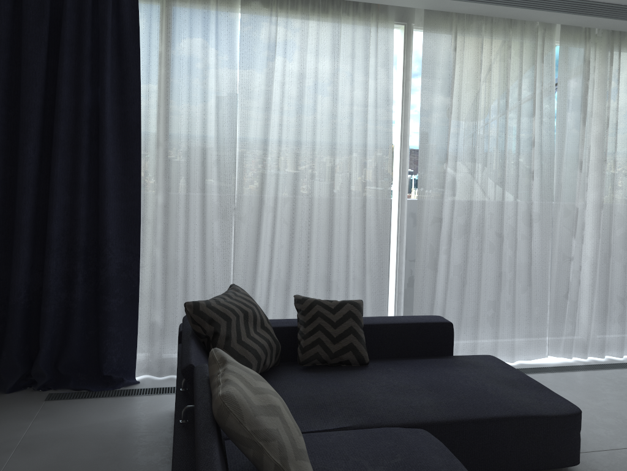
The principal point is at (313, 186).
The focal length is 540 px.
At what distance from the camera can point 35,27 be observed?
3.23 metres

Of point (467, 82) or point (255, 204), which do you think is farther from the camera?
point (467, 82)

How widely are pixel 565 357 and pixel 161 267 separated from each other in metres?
3.11

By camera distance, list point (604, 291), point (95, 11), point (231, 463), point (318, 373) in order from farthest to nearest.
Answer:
point (604, 291), point (95, 11), point (318, 373), point (231, 463)

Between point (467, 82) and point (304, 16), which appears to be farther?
point (467, 82)

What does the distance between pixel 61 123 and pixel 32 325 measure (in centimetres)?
126

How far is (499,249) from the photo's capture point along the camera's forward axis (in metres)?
3.99

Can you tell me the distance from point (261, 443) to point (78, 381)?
2.22 meters

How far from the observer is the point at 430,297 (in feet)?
12.7

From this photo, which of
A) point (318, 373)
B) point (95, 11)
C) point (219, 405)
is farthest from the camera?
point (95, 11)

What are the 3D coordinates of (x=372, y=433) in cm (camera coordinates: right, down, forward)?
(24, 101, 222)

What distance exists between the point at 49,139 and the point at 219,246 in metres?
1.25

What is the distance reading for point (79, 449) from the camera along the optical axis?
8.57 feet

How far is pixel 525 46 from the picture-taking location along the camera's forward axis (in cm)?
407

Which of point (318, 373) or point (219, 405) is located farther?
point (318, 373)

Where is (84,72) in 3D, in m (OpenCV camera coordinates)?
(-1.40, -0.70, 3.31)

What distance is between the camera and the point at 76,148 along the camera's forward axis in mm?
3324

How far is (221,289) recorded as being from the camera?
3625 millimetres

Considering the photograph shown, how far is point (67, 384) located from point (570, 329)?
11.8ft

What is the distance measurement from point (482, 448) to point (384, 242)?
1.67 meters

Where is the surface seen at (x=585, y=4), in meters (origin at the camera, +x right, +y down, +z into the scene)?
(1.79, -1.20, 3.56)

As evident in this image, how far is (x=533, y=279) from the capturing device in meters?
4.12

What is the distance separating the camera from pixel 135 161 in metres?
3.42
